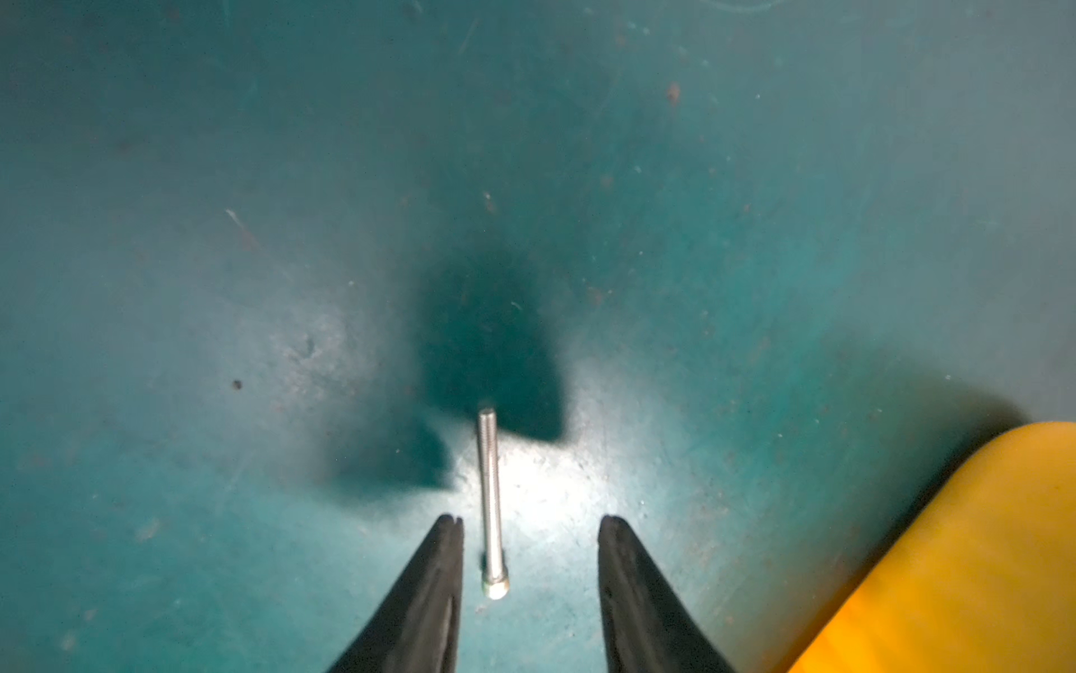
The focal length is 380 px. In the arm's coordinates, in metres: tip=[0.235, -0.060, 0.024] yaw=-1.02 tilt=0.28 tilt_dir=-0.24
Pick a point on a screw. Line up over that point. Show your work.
Screw: at (495, 573)
Going straight down, the gripper lands at: (522, 496)
Offset right in the picture ≈ -0.009 m
Offset up in the picture ≈ -0.024 m
Picture right, in the arm's axes = (cos(yaw), sin(yaw)) = (cos(-1.02), sin(-1.02)) = (0.523, -0.852)
Picture up, in the arm's axes = (-sin(yaw), cos(yaw)) = (0.852, 0.523)
Move = offset right × picture right + offset up × picture up = -0.009 × (0.523, -0.852) + (-0.024) × (0.852, 0.523) = (-0.025, -0.005) m
Goal = tip + move = (0.235, -0.060) + (-0.025, -0.005) = (0.210, -0.065) m
Length of the move = √((-0.025)² + (-0.005)²) = 0.025 m
Lined up before the move (within 0.02 m)? 0.025 ≥ 0.02, so no
